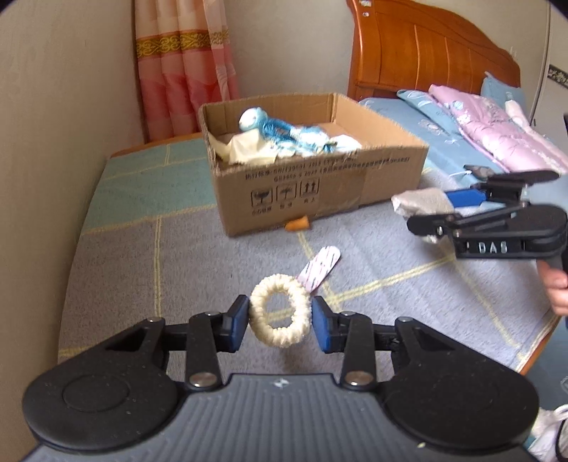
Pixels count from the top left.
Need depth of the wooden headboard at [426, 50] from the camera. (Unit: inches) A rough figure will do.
About 39 inches
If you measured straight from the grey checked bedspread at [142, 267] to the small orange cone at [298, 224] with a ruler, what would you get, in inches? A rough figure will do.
About 6 inches
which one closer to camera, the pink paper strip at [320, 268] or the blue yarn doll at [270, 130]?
The pink paper strip
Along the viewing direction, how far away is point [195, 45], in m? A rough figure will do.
About 0.61 metres
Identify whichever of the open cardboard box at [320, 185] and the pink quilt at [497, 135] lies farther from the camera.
The pink quilt
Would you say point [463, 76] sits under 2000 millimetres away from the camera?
Yes
